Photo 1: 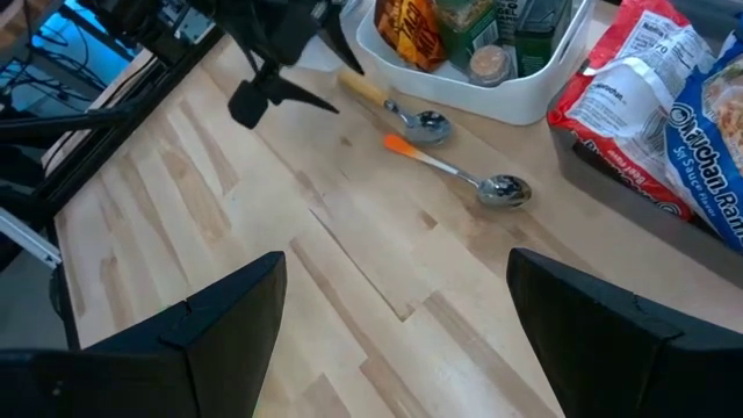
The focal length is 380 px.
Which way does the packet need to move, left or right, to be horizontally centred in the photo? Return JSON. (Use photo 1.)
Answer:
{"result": "left"}
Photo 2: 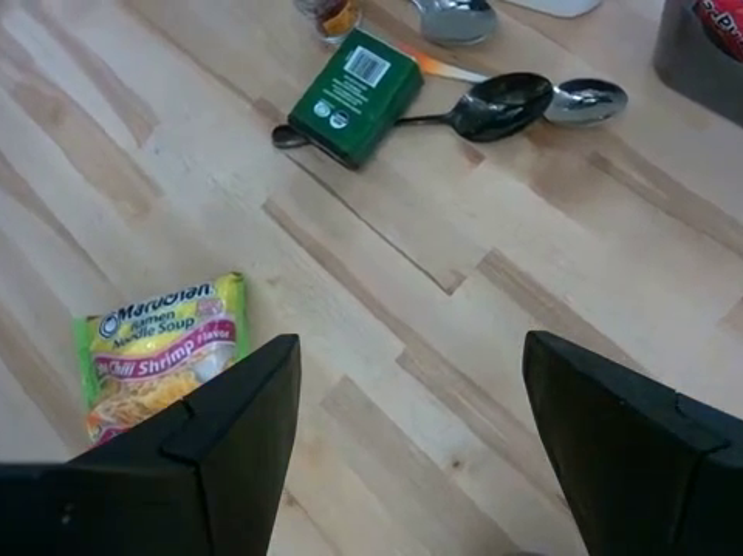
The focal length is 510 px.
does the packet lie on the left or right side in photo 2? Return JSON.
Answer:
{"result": "left"}
